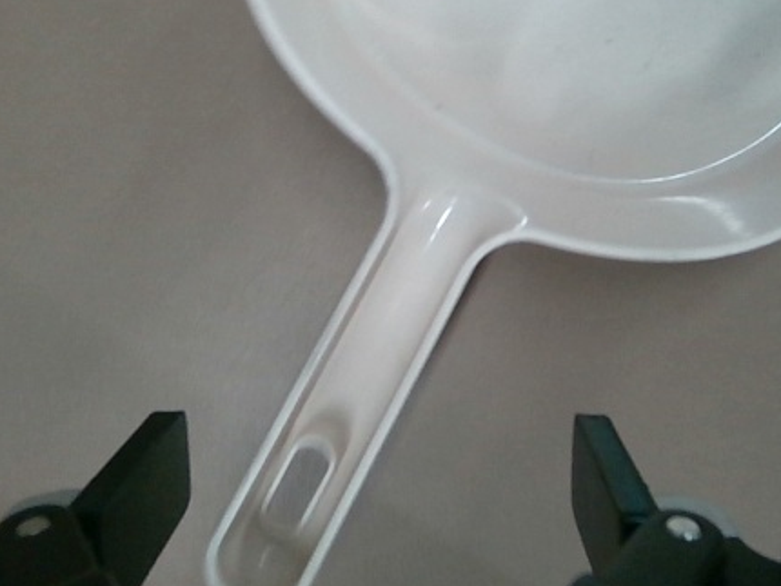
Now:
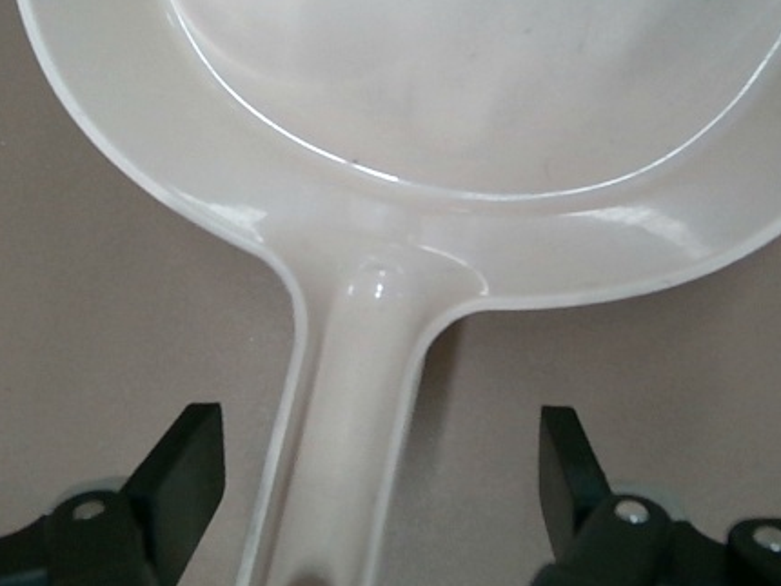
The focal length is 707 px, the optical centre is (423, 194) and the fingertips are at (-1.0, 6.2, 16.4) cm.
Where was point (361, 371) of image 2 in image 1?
[414, 265]
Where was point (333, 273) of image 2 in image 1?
[420, 187]
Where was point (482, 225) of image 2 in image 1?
[534, 181]
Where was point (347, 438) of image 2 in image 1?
[395, 313]
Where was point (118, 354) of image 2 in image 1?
[191, 213]
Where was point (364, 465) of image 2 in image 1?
[403, 337]
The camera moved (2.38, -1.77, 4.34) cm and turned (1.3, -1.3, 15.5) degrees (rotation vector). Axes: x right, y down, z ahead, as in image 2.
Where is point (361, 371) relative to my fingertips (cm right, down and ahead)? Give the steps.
Match in image 1: (414, 265)
Lens distortion: small
Without the rotation = (414, 265) rotated by (-1.3, 1.3, -15.5) degrees = (451, 279)
Parallax in y = 279 - 371 = -92 px
Pixels from centre = 279 - 194 = 85 px
Depth = (focal length * move down - pixels from centre * move ahead) / parallax = (707 * (-1.77) - 85 * 4.34) / (-92) = (-1251.39 - 368.9) / (-92) = -1620.29 / (-92) = 17.6 cm
Right of the camera = (x - centre x) * depth / focal length = (361 - 423) * 17.6 / 707 = -1.5 cm
Down from the camera = (y - centre y) * depth / focal length = (371 - 194) * 17.6 / 707 = 4.4 cm
Offset = (right, down, depth) - fingertips = (-1.5, 4.4, 17.6) - (-1.0, 6.2, 16.4) = (-0.5, -1.8, 1.2) cm
If I closed now, would that point be between the fingertips? maybe
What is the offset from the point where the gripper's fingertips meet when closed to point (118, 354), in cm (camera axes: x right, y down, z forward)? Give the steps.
Match in image 1: (191, 213)
Lens distortion: small
Without the rotation = (191, 213) rotated by (-1.3, 1.3, -15.5) degrees = (224, 288)
Parallax in x = 224 - 118 = 106 px
Pixels from centre = 224 - 423 = -199 px
Depth = (focal length * move right - pixels from centre * move ahead) / parallax = (707 * 2.38 - (-199) * 4.34) / 106 = (1682.66 - (-863.66)) / 106 = 2546.32 / 106 = 24.0 cm
Right of the camera = (x - centre x) * depth / focal length = (118 - 423) * 24.0 / 707 = -10.4 cm
Down from the camera = (y - centre y) * depth / focal length = (354 - 194) * 24.0 / 707 = 5.4 cm
Offset = (right, down, depth) - fingertips = (-10.4, 5.4, 24.0) - (-1.0, 6.2, 16.4) = (-9.4, -0.8, 7.6) cm
If I closed now, would that point be between the fingertips? no
